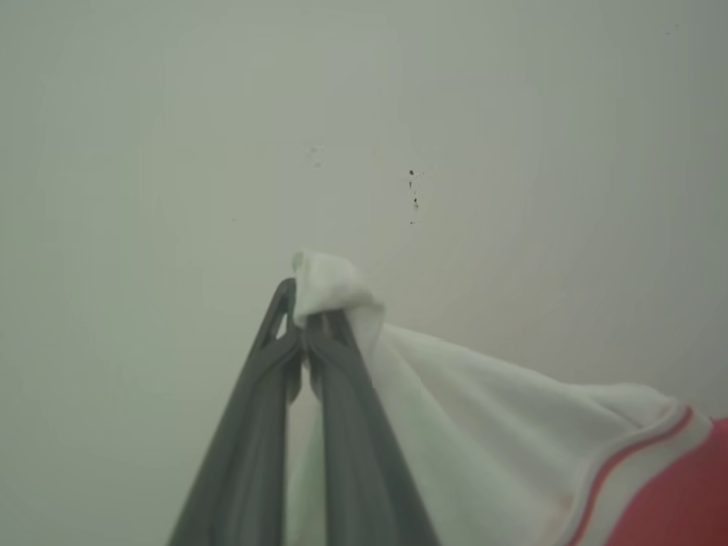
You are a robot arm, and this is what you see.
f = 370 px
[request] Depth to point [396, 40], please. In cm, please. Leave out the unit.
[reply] 47.2
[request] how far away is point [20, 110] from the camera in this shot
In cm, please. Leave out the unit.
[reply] 36.4
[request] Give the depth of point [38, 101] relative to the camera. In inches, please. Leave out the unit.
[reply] 14.6
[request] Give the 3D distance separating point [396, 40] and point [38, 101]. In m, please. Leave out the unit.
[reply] 0.441
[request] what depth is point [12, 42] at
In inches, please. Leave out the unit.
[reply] 14.3
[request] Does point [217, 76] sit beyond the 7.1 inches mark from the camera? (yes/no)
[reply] yes
